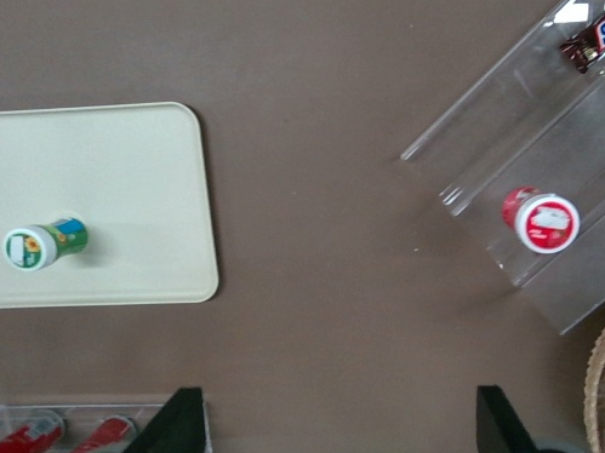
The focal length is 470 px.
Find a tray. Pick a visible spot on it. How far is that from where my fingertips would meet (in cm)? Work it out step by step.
Where the fingertips would meet: pixel (342, 390), depth ≈ 15.5 cm
Tray: pixel (124, 168), depth ≈ 60.5 cm
Ahead = object depth - fingertip depth = 60.5 - 15.5 = 45.0 cm
Right of the fingertips ≈ -31.3 cm
Down from the fingertips ≈ -13.3 cm
Total distance = √(ahead² + right² + down²) = √(45.0² + (-31.3)² + (-13.3)²) = 56.4 cm
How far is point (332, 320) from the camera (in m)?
0.641
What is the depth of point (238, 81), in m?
0.578
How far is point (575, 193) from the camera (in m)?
0.588
